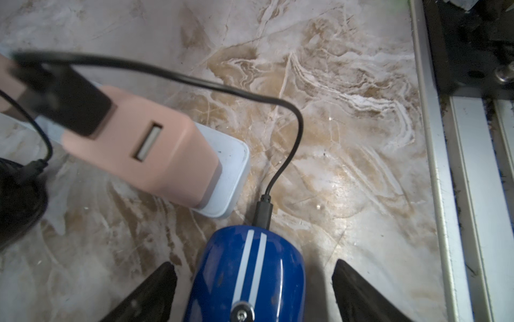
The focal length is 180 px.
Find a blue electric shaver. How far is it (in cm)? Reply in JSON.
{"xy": [248, 278], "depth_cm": 7.6}
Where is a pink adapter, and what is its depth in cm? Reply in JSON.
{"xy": [145, 150], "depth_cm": 5.4}
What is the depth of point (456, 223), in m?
0.111
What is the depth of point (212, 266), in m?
0.081
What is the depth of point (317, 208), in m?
0.116
